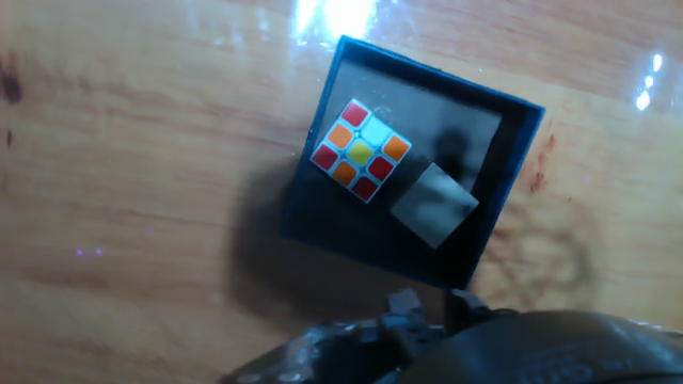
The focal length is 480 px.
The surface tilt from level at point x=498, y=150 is 87°.
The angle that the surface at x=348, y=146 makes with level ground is 3°.
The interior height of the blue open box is 2.7in.
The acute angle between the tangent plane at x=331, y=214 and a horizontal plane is 3°.
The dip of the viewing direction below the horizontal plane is 77°.
